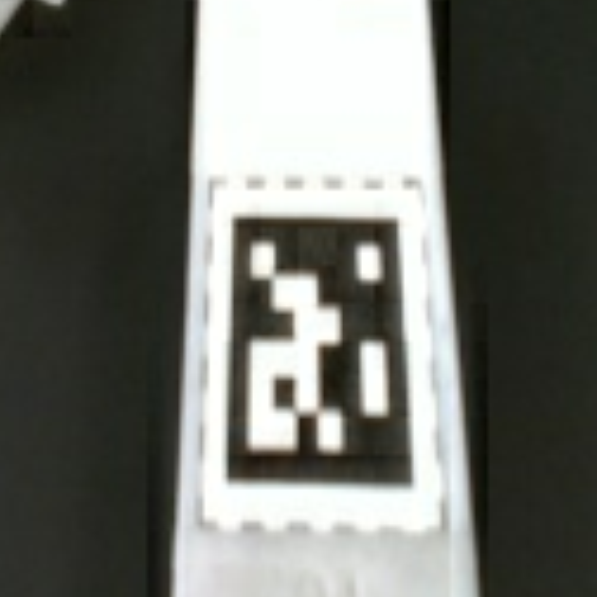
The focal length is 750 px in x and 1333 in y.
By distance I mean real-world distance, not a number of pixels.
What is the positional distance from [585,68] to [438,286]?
0.236ft

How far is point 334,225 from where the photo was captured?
3.32 inches

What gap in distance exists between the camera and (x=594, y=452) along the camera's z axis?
0.114m

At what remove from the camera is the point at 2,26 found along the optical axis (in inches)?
5.36

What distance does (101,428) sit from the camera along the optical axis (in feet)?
0.364

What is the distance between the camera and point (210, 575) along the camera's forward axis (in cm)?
7.1

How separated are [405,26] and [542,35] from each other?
6.5 centimetres

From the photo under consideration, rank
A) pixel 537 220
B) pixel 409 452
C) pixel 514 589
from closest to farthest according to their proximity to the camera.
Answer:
pixel 409 452 < pixel 514 589 < pixel 537 220

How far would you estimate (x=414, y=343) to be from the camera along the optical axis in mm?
80

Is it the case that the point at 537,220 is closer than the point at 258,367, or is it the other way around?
the point at 258,367

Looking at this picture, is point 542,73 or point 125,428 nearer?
point 125,428

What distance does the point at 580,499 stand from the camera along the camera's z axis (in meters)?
0.112

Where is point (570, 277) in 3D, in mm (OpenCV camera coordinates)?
(44, -2, 125)

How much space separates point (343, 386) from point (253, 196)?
1.7 centimetres

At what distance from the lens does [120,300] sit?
0.389 feet

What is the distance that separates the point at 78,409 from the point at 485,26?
0.274 ft

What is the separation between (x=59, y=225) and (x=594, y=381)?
8.7cm

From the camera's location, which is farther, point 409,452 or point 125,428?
point 125,428

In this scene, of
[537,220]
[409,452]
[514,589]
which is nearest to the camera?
[409,452]

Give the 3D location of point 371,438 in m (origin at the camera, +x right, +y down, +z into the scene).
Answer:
(0.008, 0.008, 0.077)

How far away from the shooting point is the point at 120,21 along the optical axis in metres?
0.138

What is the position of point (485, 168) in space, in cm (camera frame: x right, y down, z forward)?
(3.2, -1.3, 13.1)
